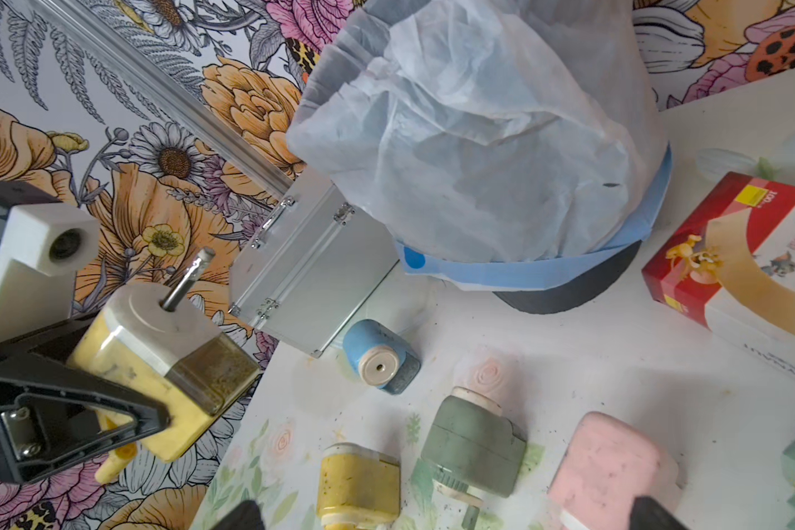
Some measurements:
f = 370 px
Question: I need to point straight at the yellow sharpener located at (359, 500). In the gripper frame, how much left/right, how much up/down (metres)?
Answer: The gripper should go 0.084 meters left and 0.234 meters down.

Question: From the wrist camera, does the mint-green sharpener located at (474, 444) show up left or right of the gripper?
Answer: Right, judging by the image.

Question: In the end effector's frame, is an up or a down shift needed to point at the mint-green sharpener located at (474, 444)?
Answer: Go down.

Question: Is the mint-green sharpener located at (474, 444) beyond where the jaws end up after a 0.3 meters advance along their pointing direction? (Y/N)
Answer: N

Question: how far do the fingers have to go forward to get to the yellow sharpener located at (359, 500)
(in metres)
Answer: It's 0.180 meters.

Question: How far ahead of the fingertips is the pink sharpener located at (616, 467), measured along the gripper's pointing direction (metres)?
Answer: Roughly 0.098 meters.

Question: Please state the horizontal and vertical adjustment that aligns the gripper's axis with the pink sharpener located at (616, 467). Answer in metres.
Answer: Aligning the claw with the pink sharpener located at (616, 467) in the tool frame takes 0.102 meters right and 0.096 meters down.

